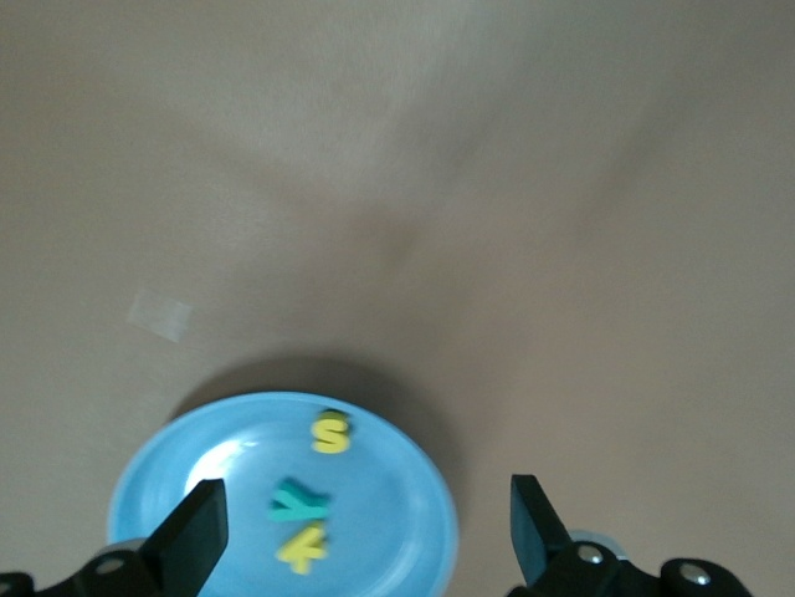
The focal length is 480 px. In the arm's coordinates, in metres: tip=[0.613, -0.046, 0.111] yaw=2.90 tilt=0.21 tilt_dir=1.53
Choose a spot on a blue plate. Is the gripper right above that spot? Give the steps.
Blue plate: at (390, 529)
Where the gripper would land: (374, 353)
Error right in the picture ≈ 0.006 m
Error up in the picture ≈ -0.116 m
Picture right, in the arm's axes = (cos(yaw), sin(yaw)) = (cos(2.90), sin(2.90)) = (-0.971, 0.239)
Picture up, in the arm's axes = (-sin(yaw), cos(yaw)) = (-0.239, -0.971)
Move = error right × picture right + error up × picture up = 0.006 × (-0.971, 0.239) + (-0.116) × (-0.239, -0.971) = (0.022, 0.114) m
Target = tip + move = (0.613, -0.046) + (0.022, 0.114) = (0.635, 0.068) m
Length of the move = √(0.022² + 0.114²) = 0.116 m
Lined up (within 0.02 m)? 0.116 ≥ 0.02, so no
